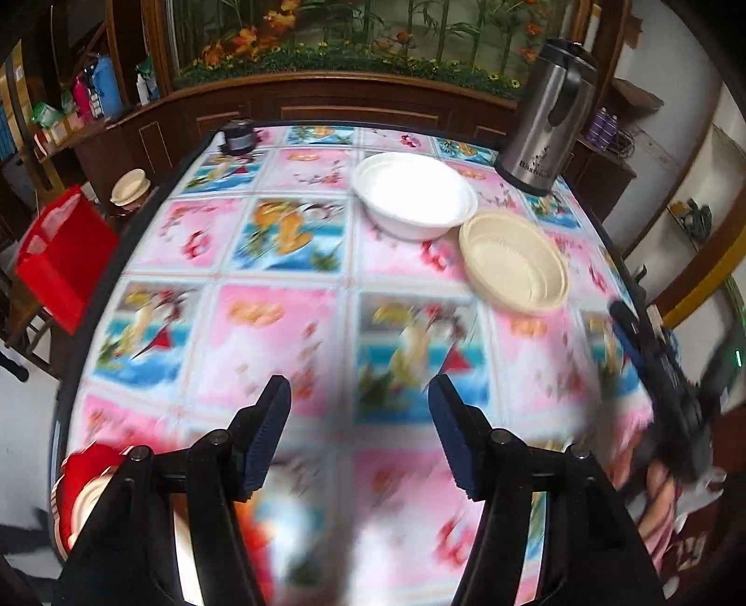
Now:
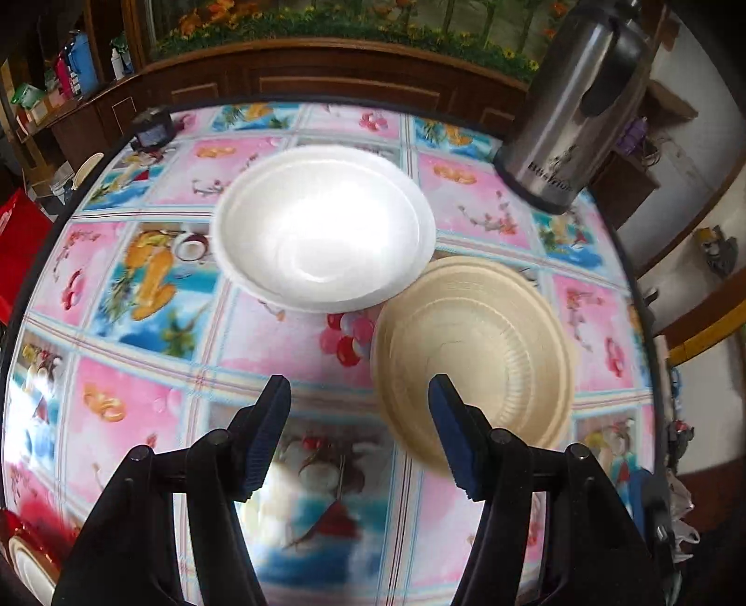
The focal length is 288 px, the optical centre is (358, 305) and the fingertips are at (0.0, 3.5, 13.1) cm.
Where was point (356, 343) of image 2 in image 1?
[442, 258]
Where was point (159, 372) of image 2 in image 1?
[312, 282]
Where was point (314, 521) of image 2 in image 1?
[442, 361]
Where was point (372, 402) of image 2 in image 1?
[460, 287]
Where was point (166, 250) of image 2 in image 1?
[293, 214]
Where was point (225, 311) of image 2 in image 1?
[356, 245]
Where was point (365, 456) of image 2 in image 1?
[462, 318]
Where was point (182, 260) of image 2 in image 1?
[310, 219]
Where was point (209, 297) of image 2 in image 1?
[341, 238]
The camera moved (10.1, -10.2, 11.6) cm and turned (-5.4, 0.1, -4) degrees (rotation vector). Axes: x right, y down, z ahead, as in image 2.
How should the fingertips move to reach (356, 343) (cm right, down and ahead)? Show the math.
Same point in image 1: (442, 258)
Lens distortion: small
Without the rotation = (442, 258) rotated by (5.4, -0.1, 4) degrees = (447, 236)
Parallax in y = 236 - 343 = -107 px
Pixels from centre = 236 - 305 = -69 px
Depth = (focal length × move down - pixels from centre × move ahead) / parallax = (288 × (-10.2) - (-69) × 11.6) / (-107) = (-2937.6 - (-800.4)) / (-107) = -2137.2 / (-107) = 20.0 cm
Right of the camera = (x - centre x) × depth / focal length = (356 - 358) × 20.0 / 288 = -0.1 cm
Down from the camera = (y - centre y) × depth / focal length = (343 - 305) × 20.0 / 288 = 2.6 cm
From the fingertips = (right, down, depth) - fingertips = (-0.1, 2.6, 20.0) - (0.0, 3.5, 13.1) = (-0.1, -0.9, 6.9) cm
If I closed now, would that point be between the fingertips? no
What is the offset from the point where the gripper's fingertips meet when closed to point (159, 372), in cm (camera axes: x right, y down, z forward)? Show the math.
Same point in image 1: (312, 282)
Lens distortion: too large to triangulate
Estimated depth ≈ 17.0 cm
Right of the camera ≈ -14.6 cm
Down from the camera ≈ 4.9 cm
From the fingertips = (right, down, depth) - fingertips = (-14.6, 4.9, 17.0) - (0.0, 3.5, 13.1) = (-14.6, 1.4, 3.9) cm
If I closed now, would that point be between the fingertips? no
